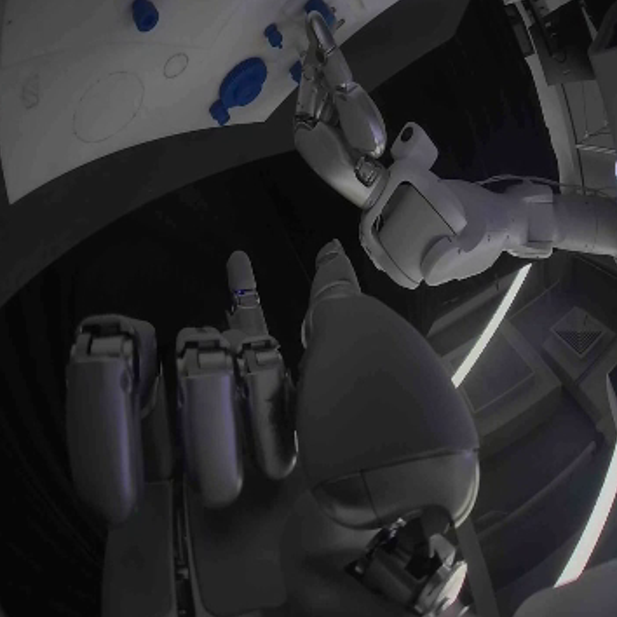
Q1. How far from the camera would you say the spot at pixel x=114, y=185 is?
A1. 8.1in.

Q2. I want to know how far the spot at pixel x=216, y=145 is from the camera.
A2. 13.3in.

Q3. What depth would a depth sensor at the camera report for the spot at pixel x=267, y=68?
A3. 9.1in.

Q4. Let me know the depth of the spot at pixel x=101, y=206.
A4. 8.5in.

Q5. Report the depth value at the spot at pixel x=122, y=169.
A5. 7.8in.

Q6. Is the spot at pixel x=401, y=82 more than 30in from where the picture was taken? Reply YES or NO.
A6. YES.

